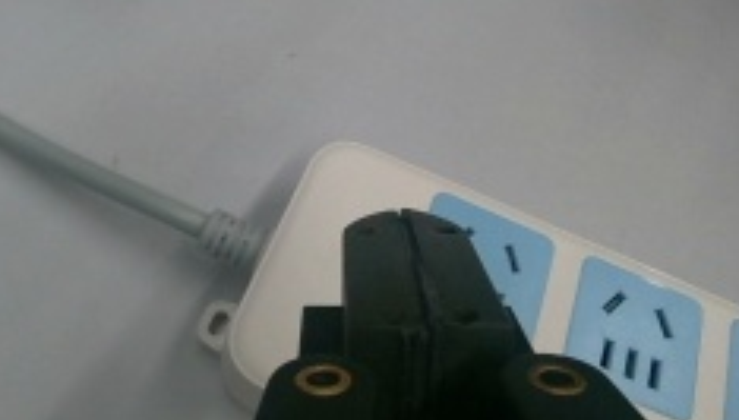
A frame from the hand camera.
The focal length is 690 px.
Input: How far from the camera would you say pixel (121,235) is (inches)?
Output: 7.3 inches
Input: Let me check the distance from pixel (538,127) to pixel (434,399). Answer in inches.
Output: 6.8 inches
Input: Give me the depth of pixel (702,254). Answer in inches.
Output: 8.9 inches
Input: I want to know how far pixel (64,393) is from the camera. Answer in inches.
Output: 6.4 inches
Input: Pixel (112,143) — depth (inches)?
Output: 7.8 inches
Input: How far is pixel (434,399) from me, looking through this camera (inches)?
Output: 3.1 inches
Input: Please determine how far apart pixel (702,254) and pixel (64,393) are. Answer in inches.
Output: 7.7 inches
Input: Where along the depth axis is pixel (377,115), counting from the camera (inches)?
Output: 8.8 inches
